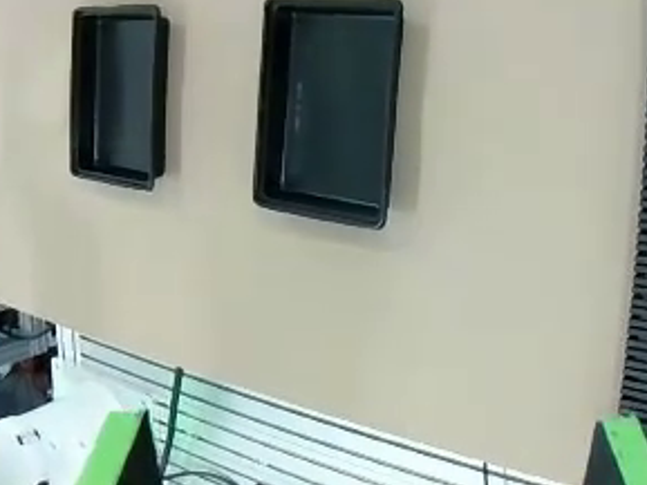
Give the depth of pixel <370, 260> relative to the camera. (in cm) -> 70.2 centimeters
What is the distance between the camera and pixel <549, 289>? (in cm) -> 60.9 centimeters
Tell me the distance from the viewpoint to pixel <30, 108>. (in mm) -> 960 millimeters
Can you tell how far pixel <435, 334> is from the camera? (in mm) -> 676 millimeters
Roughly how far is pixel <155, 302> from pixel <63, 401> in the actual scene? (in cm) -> 37.4 centimeters
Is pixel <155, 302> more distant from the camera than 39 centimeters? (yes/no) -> yes
